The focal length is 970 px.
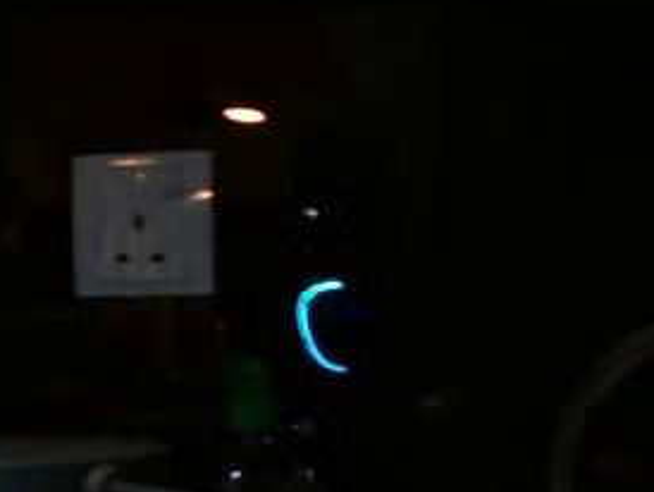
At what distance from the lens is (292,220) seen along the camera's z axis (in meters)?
0.553

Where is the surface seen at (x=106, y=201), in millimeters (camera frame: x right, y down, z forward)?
(-124, -25, 573)

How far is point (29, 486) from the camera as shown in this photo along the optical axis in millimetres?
415

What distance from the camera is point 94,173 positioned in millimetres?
576

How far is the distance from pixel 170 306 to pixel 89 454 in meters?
0.139

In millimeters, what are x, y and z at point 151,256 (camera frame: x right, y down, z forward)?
(-98, 6, 565)

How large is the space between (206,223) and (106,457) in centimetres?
17.1

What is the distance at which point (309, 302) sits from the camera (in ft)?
1.796

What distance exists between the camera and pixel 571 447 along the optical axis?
0.451 metres

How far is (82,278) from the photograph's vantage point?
22.54 inches

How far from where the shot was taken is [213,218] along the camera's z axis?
22.06 inches

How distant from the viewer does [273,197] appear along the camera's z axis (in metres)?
0.556

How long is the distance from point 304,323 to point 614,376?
186 millimetres

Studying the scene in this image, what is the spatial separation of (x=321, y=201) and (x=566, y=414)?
7.36 inches

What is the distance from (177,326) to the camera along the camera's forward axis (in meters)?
0.559

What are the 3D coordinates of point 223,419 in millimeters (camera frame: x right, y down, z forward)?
(-53, 89, 502)

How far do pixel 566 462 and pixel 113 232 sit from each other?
28.7 centimetres
